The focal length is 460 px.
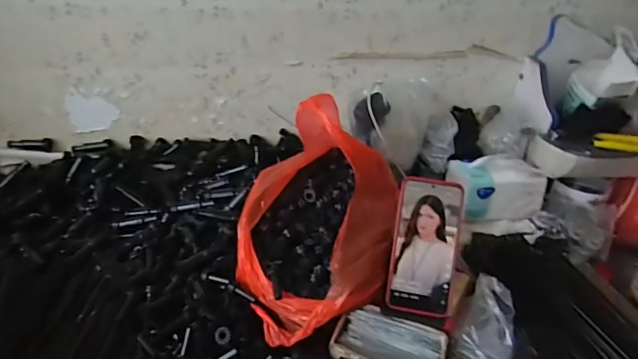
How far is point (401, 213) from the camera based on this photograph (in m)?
0.576

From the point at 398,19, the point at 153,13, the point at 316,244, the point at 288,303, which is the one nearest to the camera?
the point at 288,303

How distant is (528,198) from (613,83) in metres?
0.285

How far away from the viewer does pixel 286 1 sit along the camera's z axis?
76.5 centimetres

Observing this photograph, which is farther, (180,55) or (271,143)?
(271,143)

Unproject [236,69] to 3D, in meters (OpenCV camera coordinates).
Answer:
(-0.148, -0.195, 0.810)

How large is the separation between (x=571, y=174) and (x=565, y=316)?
1.035 ft

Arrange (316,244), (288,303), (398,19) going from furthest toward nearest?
(398,19) → (316,244) → (288,303)

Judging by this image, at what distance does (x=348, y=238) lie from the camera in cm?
57.2

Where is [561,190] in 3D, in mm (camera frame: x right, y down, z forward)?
(449, 20, 844)

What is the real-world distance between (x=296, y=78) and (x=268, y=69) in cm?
5.4

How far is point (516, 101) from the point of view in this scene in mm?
940

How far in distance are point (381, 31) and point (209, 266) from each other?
1.674 feet

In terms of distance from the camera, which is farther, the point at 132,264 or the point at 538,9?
the point at 538,9

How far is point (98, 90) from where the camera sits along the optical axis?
78.4cm

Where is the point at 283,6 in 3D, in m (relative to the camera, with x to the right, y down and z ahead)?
(-0.060, -0.292, 0.768)

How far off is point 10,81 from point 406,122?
26.32 inches

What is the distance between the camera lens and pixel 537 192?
2.599 feet

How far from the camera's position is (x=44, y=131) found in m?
0.793

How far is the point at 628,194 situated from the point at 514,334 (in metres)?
0.462

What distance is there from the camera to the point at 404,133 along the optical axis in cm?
79.6

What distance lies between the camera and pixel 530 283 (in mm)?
640

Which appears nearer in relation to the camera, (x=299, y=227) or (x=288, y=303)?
(x=288, y=303)
